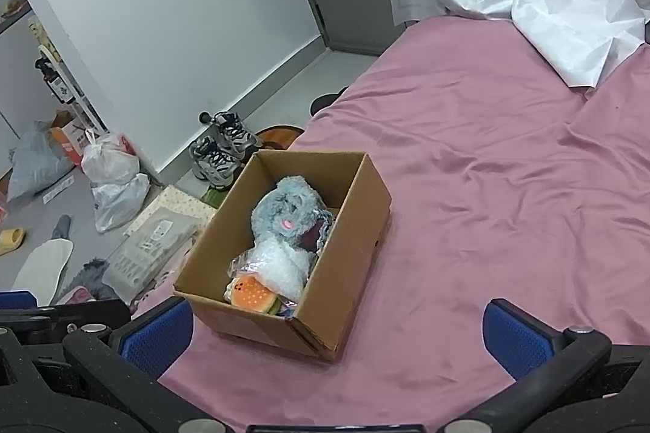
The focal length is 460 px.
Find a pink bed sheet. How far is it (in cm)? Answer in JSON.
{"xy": [597, 205], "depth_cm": 40.8}
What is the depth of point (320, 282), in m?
0.375
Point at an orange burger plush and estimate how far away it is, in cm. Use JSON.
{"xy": [251, 294], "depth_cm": 42.7}
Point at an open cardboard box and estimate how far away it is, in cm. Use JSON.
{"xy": [342, 271], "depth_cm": 40.5}
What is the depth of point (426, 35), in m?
0.759
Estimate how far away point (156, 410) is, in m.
0.059
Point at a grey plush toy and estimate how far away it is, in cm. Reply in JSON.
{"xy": [288, 214], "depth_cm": 47.9}
